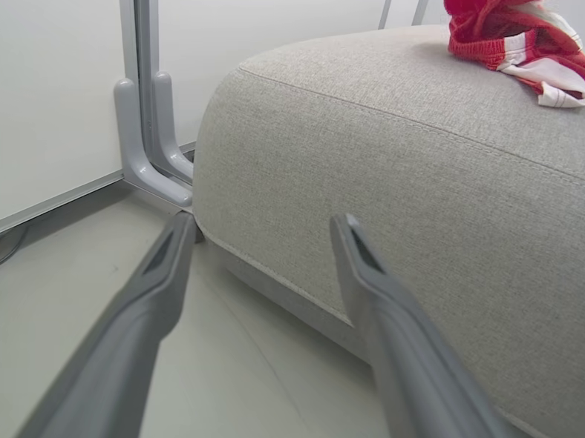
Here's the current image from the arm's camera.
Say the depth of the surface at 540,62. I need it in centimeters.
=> 32.7 centimeters.
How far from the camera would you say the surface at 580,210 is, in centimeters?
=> 25.0 centimeters.
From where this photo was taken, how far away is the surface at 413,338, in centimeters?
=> 6.6 centimeters.
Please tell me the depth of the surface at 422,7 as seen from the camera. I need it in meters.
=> 1.223 meters.
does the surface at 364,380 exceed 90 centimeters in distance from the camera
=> No.
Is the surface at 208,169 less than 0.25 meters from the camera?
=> No.
